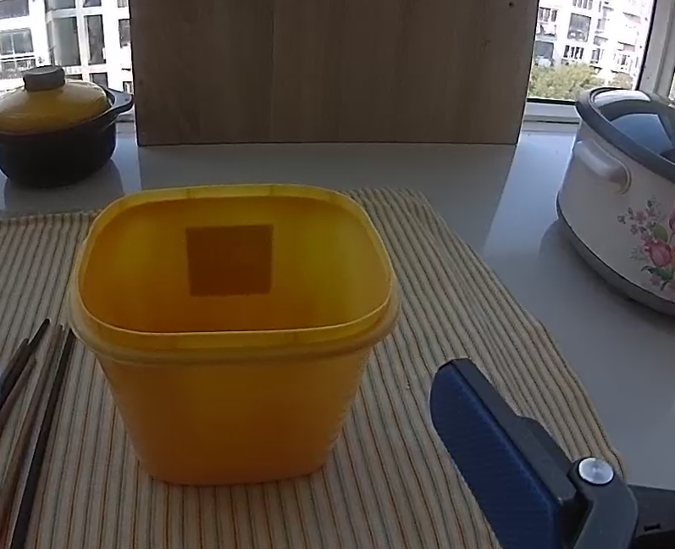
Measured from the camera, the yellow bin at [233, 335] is 19.2 cm away.
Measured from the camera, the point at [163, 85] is 57.2 cm away.
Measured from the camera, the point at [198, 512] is 27.0 cm away.
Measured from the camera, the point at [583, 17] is 77.2 cm away.
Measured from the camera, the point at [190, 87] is 58.3 cm away.
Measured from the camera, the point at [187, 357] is 18.7 cm away.
